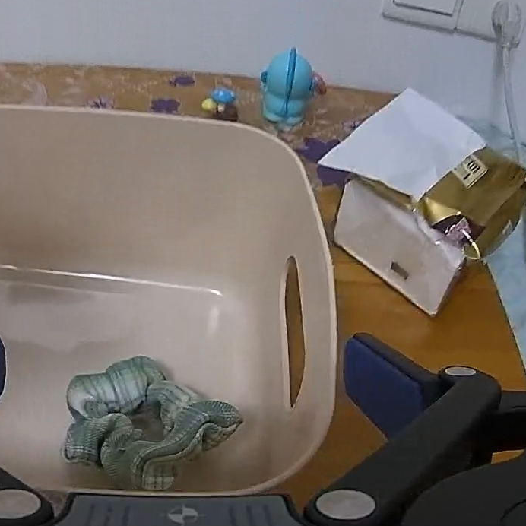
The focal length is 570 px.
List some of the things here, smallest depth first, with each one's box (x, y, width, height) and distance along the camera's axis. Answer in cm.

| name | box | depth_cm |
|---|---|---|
| blue toy figurine | [260, 48, 65, 81] | 50.3 |
| small colorful toy | [201, 87, 38, 35] | 52.4 |

